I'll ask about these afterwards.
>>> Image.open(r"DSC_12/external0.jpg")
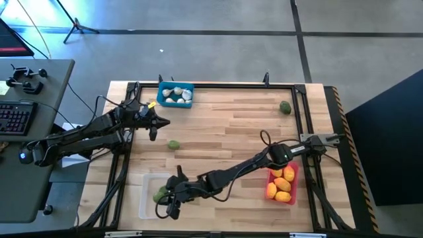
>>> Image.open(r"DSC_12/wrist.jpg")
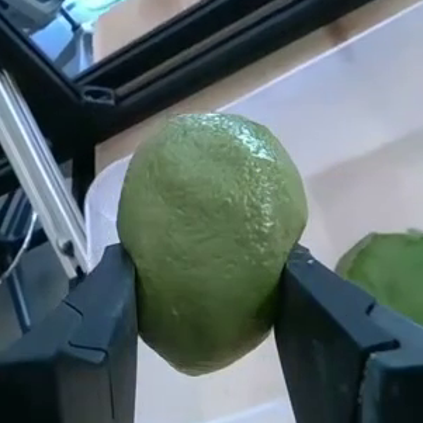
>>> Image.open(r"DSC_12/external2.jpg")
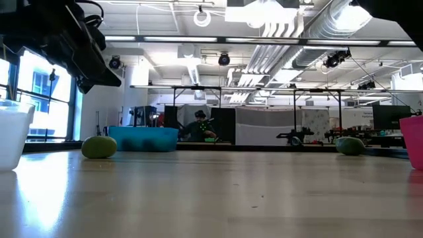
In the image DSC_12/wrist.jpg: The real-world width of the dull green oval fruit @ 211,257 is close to 36 mm.
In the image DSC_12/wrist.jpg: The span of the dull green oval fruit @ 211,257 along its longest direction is 55 mm.
